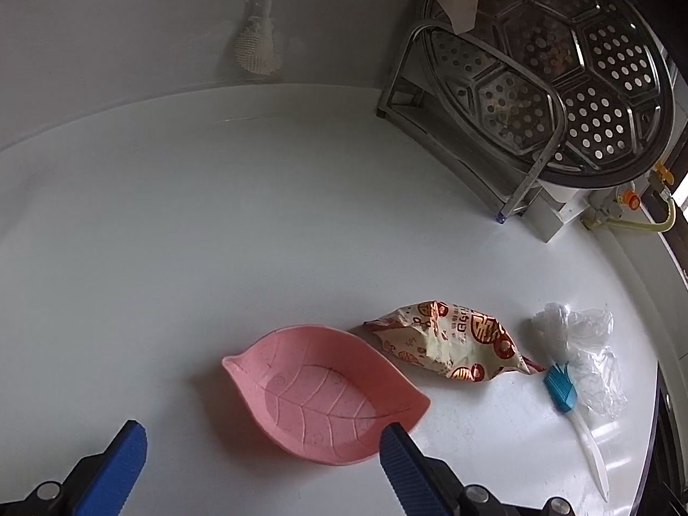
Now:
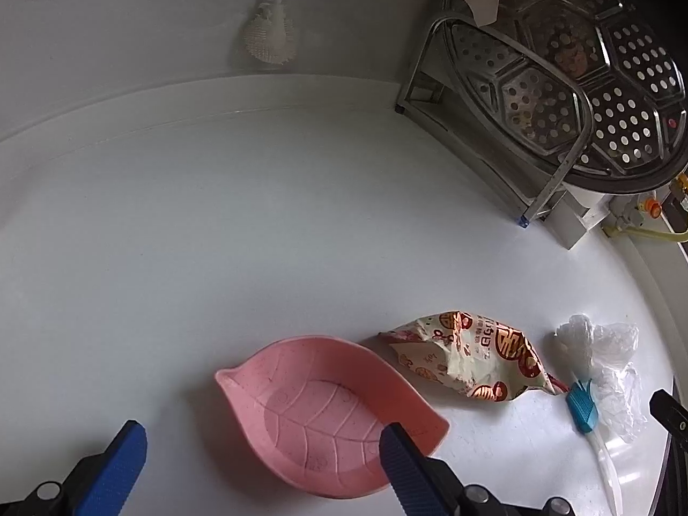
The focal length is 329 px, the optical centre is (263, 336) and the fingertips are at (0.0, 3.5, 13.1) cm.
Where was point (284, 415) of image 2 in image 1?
[283, 396]
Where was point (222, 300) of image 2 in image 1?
[222, 296]
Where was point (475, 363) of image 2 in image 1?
[453, 347]
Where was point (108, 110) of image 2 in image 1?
[107, 120]
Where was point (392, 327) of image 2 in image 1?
[376, 317]
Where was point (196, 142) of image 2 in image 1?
[191, 151]
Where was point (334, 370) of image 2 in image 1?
[325, 356]
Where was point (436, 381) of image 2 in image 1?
[417, 363]
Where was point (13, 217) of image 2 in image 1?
[16, 224]
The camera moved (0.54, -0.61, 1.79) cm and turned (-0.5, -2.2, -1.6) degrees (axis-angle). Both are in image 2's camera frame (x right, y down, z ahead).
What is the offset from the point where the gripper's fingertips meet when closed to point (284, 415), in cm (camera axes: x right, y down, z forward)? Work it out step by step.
Match in image 1: (283, 396)
Lens distortion: small
With the camera's turn undone = (283, 396) rotated by (0.5, 2.2, 1.6) degrees = (294, 394)
Disparity in y = 394 − 415 = -21 px
Pixels from centre = 394 − 336 = 58 px
Depth = (focal length × move down − pixels from centre × move ahead) ÷ disparity = (329 × (-0.61) − 58 × 1.79) ÷ (-21) = (-200.69 − 103.82) ÷ (-21) = -304.51 ÷ (-21) = 14.5 cm
Right of the camera = (x − centre x) × depth ÷ focal length = (284 − 263) × 14.5 ÷ 329 = 0.9 cm
Down from the camera = (y − centre y) × depth ÷ focal length = (415 − 336) × 14.5 ÷ 329 = 3.5 cm
From the fingertips = (right, down, depth) − fingertips = (0.9, 3.5, 14.5) − (0.0, 3.5, 13.1) = (0.9, 0.0, 1.4) cm
Between the fingers? maybe
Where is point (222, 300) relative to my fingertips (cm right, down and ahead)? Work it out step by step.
Match in image 1: (222, 296)
Lens distortion: small
With the camera's turn undone = (222, 296) rotated by (0.5, 2.2, 1.6) degrees = (236, 292)
Disparity in x = 236 − 222 = 14 px
Pixels from centre = 236 − 263 = -27 px
Depth = (focal length × move right − pixels from centre × move ahead) ÷ disparity = (329 × 0.54 − (-27) × 1.79) ÷ 14 = (177.66 − (-48.33)) ÷ 14 = 225.99 ÷ 14 = 16.1 cm
Right of the camera = (x − centre x) × depth ÷ focal length = (222 − 263) × 16.1 ÷ 329 = -2.0 cm
Down from the camera = (y − centre y) × depth ÷ focal length = (300 − 336) × 16.1 ÷ 329 = -1.8 cm
From the fingertips = (right, down, depth) − fingertips = (-2.0, -1.8, 16.1) − (0.0, 3.5, 13.1) = (-2.0, -5.3, 3.0) cm
Between the fingers? no
